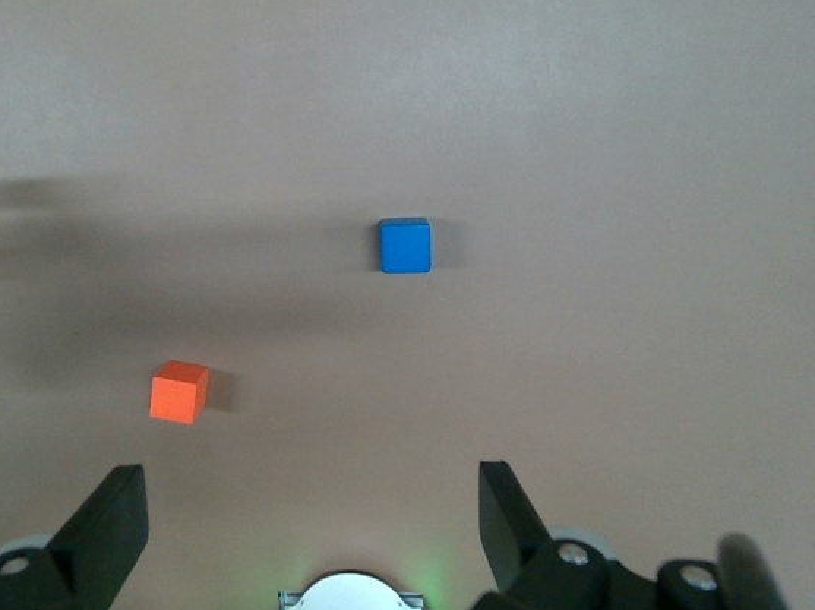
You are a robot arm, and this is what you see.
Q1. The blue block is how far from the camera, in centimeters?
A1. 57.0

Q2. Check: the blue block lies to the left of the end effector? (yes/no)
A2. no

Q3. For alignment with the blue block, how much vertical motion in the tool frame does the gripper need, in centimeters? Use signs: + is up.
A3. +4.0

